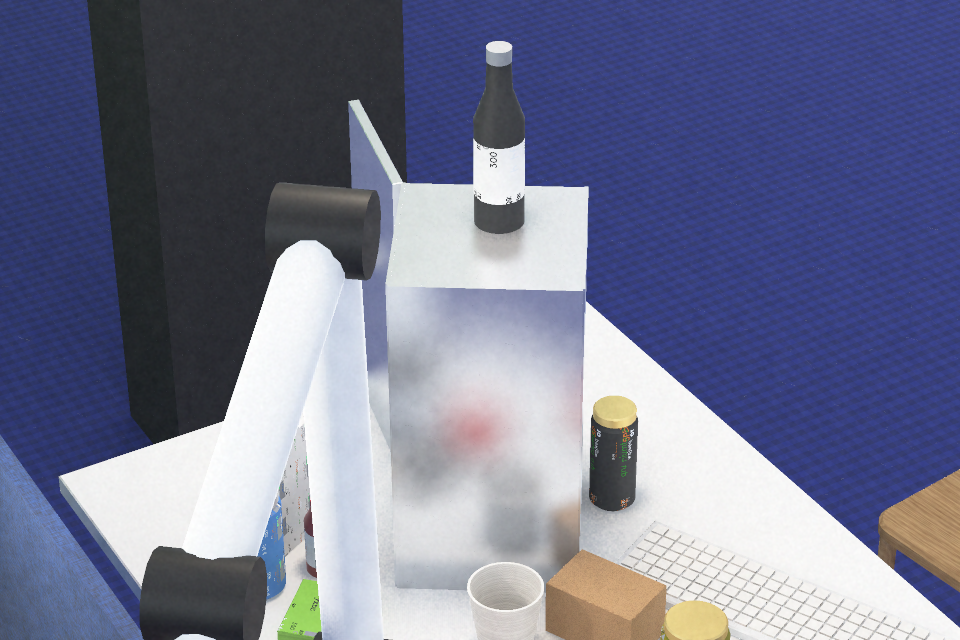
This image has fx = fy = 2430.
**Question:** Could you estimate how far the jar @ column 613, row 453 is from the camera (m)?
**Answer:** 3.09

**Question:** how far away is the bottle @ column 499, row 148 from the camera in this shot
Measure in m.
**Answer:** 2.80

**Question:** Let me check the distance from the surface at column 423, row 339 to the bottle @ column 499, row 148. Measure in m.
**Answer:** 0.24

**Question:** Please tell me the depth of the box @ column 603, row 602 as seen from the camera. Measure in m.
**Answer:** 2.88

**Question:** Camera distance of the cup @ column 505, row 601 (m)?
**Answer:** 2.94

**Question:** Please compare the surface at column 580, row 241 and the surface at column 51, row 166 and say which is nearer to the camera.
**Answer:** surface at column 580, row 241

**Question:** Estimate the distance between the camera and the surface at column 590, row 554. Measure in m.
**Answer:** 2.96

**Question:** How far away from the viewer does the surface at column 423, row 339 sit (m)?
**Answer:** 2.81

